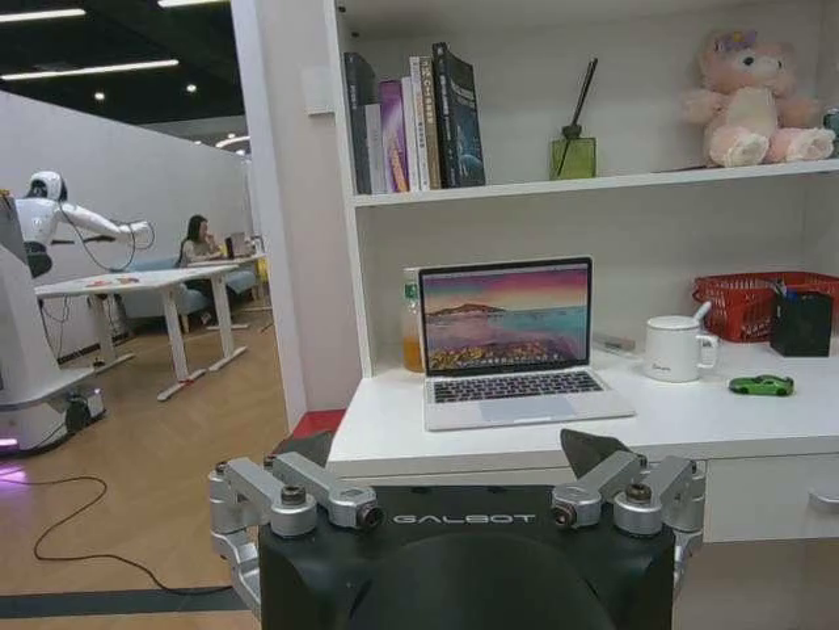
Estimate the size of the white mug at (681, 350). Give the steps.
Real size ~ 10.8 cm
Edges: (681, 316), (681, 381)
Size in pixels = 381 - 316 = 65 px
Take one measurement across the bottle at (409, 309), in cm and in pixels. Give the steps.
Real size ~ 20.1 cm
Edges: (407, 268), (413, 370)
Size in pixels = sqrt((413 - 407)**2 + (370 - 268)**2) = 102 px
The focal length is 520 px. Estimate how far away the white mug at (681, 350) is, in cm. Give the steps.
Depth = focal length * real size / size in pixels = 520 * 10.8 / 65 = 86.4 cm
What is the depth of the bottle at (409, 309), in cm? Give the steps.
Depth = focal length * real size / size in pixels = 520 * 20.1 / 102 = 102.5 cm
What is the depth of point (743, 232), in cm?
115.3
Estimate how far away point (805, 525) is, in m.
0.678
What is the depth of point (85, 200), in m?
4.273
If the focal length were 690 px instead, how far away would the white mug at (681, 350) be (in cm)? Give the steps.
Depth = focal length * real size / size in pixels = 690 * 10.8 / 65 = 114.6 cm
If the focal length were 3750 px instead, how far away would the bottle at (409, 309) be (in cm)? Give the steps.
Depth = focal length * real size / size in pixels = 3750 * 20.1 / 102 = 739.0 cm
